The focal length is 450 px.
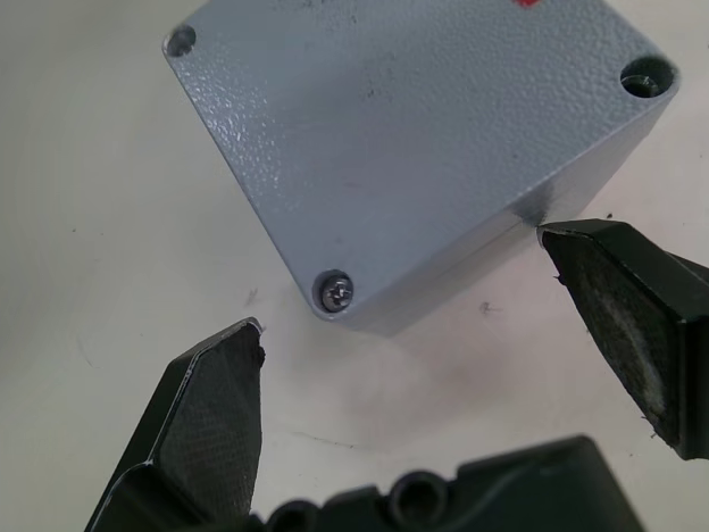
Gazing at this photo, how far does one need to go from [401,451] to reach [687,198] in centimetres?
10.7

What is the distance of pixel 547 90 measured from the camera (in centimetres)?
7.5

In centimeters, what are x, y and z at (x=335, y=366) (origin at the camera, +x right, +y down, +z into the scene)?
(-0.5, 3.0, 13.1)

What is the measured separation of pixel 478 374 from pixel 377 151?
7.3cm

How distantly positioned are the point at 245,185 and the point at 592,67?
67 mm

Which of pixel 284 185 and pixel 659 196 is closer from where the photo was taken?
pixel 284 185

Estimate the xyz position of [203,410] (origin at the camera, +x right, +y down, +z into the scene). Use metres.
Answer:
(-0.026, 0.025, 0.077)

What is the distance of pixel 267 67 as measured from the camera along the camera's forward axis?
0.091 m

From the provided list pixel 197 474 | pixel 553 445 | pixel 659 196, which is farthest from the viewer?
pixel 659 196

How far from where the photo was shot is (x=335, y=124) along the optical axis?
8.3cm

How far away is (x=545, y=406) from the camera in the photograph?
0.118 m

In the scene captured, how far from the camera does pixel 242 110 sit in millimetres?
90

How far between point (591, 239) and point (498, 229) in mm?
17

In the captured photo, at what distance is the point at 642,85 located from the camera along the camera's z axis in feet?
0.247

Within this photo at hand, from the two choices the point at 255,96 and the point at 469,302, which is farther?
the point at 469,302

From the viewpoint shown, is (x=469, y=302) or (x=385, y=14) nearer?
(x=385, y=14)

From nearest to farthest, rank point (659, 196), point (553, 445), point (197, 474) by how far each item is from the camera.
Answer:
point (553, 445) < point (197, 474) < point (659, 196)

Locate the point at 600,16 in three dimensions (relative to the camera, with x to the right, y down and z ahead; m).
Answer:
(0.044, -0.045, 0.078)

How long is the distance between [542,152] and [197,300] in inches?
4.55

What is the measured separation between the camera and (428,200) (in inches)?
3.00

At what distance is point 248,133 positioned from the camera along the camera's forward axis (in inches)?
3.45

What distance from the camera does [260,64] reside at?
0.092m

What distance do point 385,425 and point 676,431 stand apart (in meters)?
0.075
